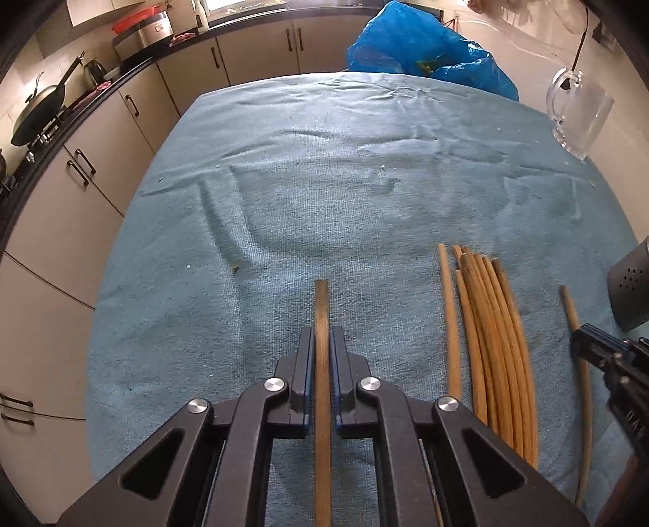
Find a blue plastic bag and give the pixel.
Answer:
[422, 45]

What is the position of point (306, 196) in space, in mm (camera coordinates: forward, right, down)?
(170, -11, -53)

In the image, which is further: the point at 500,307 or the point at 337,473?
the point at 500,307

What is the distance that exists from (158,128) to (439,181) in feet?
4.370

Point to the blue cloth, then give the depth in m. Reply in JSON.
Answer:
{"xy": [325, 183], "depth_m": 0.176}

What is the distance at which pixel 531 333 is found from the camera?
117mm

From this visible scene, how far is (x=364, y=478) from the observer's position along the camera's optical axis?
92 millimetres

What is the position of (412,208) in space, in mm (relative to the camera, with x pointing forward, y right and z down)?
(162, 63, -44)

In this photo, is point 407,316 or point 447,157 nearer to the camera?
point 407,316

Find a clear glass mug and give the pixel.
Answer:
[576,114]

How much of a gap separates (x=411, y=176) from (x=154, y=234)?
8.21 inches

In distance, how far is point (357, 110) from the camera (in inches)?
8.87

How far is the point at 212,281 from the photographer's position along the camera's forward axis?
14.5 centimetres

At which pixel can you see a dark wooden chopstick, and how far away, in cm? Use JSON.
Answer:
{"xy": [323, 300], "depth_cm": 13.2}

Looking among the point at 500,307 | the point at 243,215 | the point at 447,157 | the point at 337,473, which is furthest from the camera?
the point at 447,157

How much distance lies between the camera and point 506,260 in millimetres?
140

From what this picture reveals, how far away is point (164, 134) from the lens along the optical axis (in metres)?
0.961

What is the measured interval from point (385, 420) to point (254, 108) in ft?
1.027

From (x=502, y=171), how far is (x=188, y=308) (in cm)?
28.8

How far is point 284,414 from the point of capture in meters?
0.069

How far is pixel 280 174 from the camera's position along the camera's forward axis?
7.19 inches
